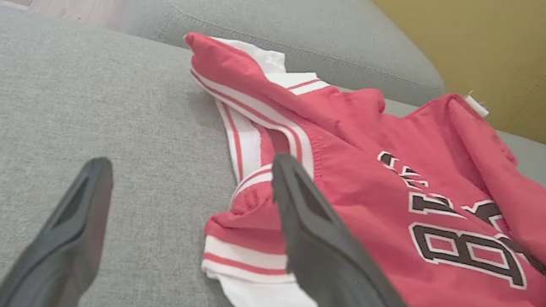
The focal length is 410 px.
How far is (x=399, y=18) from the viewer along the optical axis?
3.380 ft

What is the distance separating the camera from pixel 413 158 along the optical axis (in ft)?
1.19

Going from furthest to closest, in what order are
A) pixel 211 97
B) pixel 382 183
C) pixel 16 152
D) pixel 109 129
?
1. pixel 211 97
2. pixel 382 183
3. pixel 109 129
4. pixel 16 152

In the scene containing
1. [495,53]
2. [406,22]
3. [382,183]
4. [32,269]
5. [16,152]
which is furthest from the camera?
[406,22]

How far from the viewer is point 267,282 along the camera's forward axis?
20.6 centimetres

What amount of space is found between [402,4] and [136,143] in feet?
3.09

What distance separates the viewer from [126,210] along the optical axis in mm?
209

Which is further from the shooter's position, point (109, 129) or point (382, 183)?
point (382, 183)

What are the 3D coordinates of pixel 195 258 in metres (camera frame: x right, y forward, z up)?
(-0.039, 0.208, -0.053)

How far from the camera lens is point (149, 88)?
1.009 feet

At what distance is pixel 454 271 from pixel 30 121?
0.27 metres

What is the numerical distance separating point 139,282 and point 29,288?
12.9 cm

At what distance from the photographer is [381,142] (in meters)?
0.35

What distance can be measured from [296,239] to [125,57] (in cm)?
29.7

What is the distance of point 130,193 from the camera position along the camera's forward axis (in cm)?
21.9

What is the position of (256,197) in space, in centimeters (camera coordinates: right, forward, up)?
(-0.9, 21.8, -2.3)

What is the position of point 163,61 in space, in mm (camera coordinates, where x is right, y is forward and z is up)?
(-98, 358, 82)

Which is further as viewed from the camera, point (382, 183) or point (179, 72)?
point (179, 72)

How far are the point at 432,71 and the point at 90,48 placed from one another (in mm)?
666

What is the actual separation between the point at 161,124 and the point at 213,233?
3.92 inches

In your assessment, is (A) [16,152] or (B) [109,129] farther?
(B) [109,129]

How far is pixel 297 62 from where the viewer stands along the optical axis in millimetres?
655

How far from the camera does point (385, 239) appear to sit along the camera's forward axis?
25.5cm
